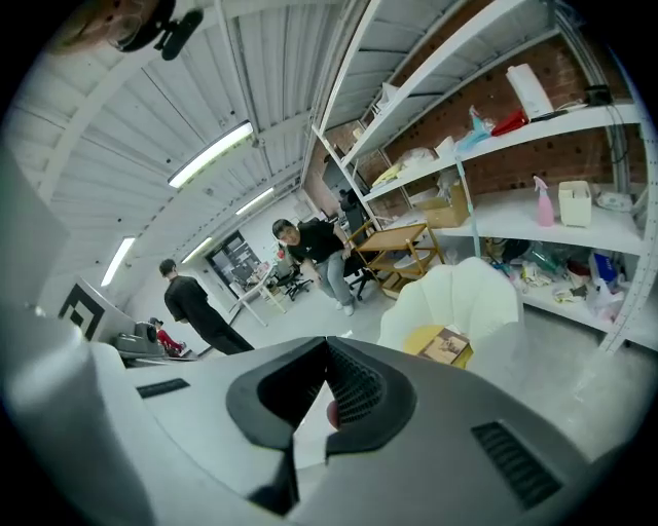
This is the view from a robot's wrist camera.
Query: Is a book visible?
Result: Yes
Query: Estimate the camera's range to point (417, 183). Measure in m. Number only.
Result: 1.46
